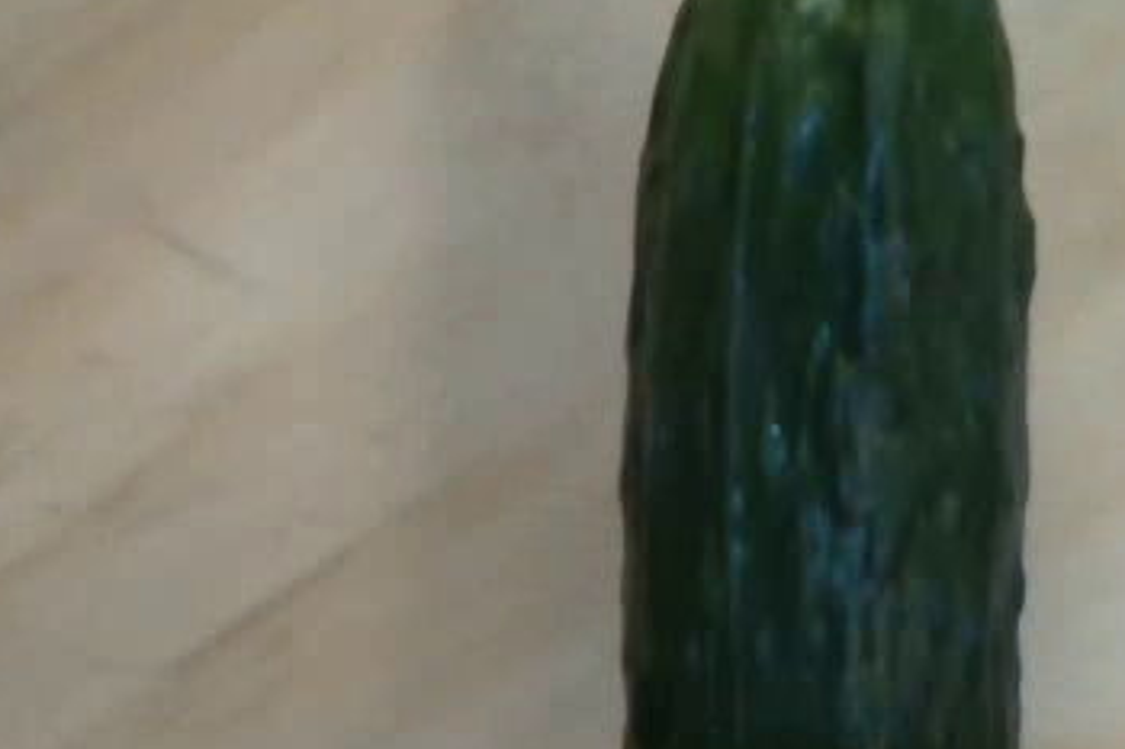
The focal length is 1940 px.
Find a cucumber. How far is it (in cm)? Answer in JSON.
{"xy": [821, 477], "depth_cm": 15.3}
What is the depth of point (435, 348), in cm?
23.5
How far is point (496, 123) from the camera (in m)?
0.234
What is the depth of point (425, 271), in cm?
23.5
